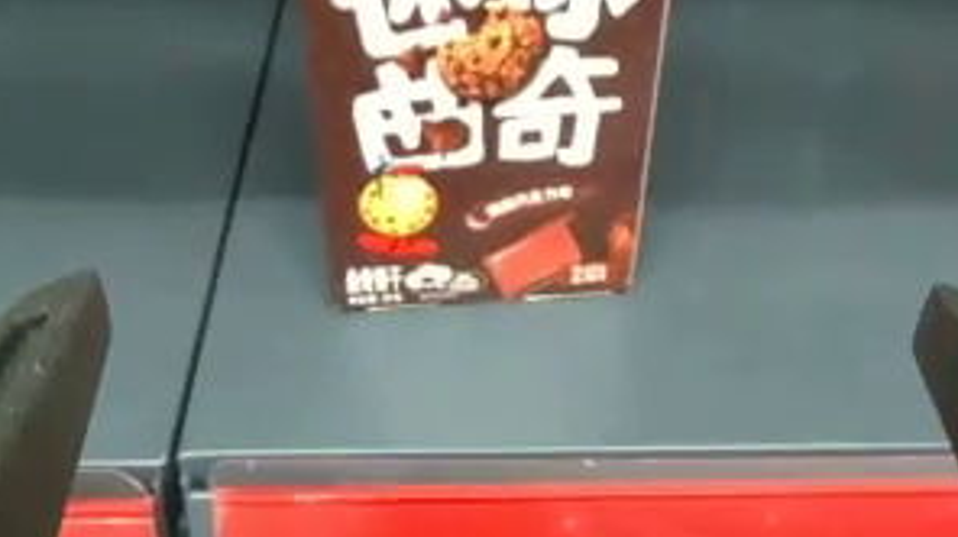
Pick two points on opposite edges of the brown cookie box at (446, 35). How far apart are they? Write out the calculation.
Real size ≈ 8.5 cm
Opposite edges: (309, 35), (661, 35)
Size in pixels = 661 - 309 = 352 px
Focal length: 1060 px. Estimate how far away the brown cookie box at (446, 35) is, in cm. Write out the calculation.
Depth = focal length * real size / size in pixels = 1060 * 8.5 / 352 = 25.6 cm
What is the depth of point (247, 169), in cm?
36.6
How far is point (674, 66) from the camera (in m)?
0.408
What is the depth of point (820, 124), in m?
0.378
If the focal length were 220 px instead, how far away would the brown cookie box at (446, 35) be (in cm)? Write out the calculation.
Depth = focal length * real size / size in pixels = 220 * 8.5 / 352 = 5.3 cm
